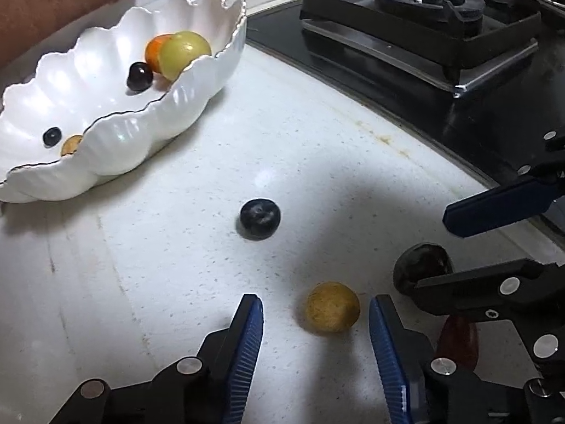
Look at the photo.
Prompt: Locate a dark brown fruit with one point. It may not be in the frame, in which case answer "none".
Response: (x=422, y=264)

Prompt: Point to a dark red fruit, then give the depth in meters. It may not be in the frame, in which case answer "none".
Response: (x=458, y=333), 0.127 meters

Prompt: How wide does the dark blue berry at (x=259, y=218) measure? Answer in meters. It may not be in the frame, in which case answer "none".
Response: 0.023

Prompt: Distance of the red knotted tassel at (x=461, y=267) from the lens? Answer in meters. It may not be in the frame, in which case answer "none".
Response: none

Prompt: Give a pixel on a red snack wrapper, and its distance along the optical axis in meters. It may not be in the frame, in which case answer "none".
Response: none

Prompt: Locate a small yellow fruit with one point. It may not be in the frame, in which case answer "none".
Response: (x=332, y=307)

